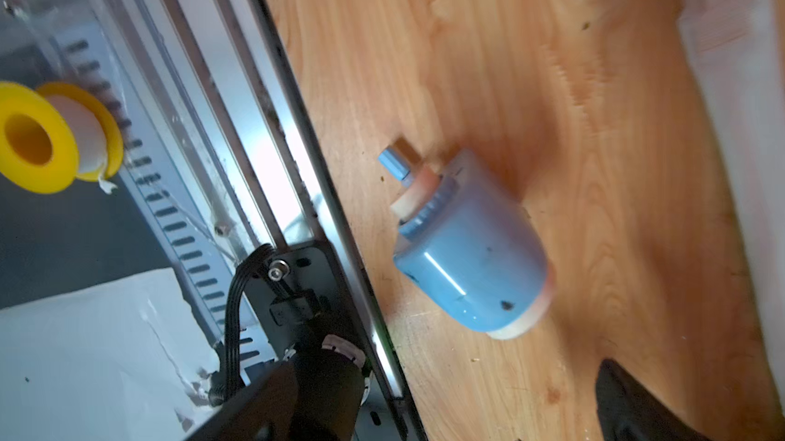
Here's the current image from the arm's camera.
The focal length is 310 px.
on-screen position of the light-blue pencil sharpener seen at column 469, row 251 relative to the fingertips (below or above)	above
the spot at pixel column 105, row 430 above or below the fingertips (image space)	below
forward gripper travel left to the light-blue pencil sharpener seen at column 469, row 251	4 centimetres
